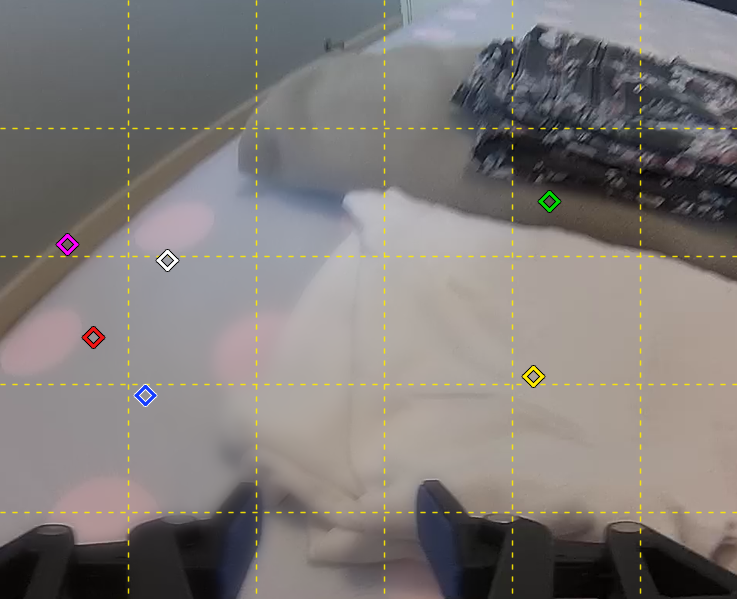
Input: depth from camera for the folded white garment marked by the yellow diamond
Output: approx. 290 millimeters
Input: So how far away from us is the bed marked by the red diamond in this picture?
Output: approx. 384 millimeters
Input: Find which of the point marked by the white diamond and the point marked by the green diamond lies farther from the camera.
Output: the point marked by the white diamond
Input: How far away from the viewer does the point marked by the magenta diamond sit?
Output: approx. 1319 millimeters
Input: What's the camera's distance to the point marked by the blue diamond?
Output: approx. 339 millimeters
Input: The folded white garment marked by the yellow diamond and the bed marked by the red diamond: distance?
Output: approx. 300 millimeters
